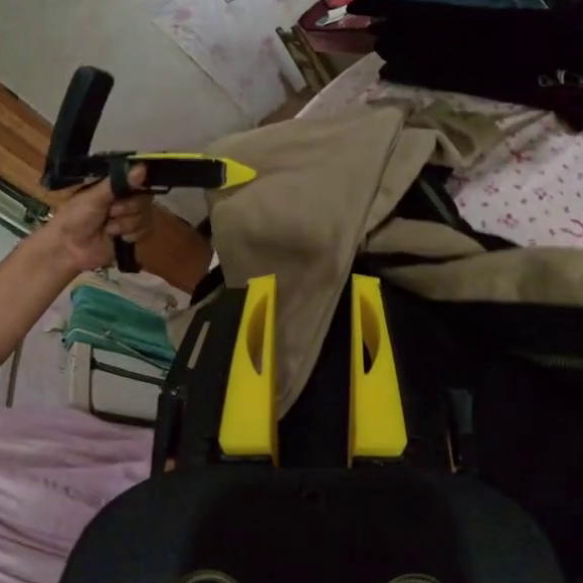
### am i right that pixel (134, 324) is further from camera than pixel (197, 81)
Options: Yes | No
No

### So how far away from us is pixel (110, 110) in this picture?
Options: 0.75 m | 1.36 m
1.36 m

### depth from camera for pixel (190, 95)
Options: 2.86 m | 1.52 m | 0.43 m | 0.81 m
1.52 m

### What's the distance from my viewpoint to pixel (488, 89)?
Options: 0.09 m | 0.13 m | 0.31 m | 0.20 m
0.31 m

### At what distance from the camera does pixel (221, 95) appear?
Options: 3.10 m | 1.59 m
1.59 m

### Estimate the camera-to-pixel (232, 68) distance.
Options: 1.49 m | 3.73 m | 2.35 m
1.49 m

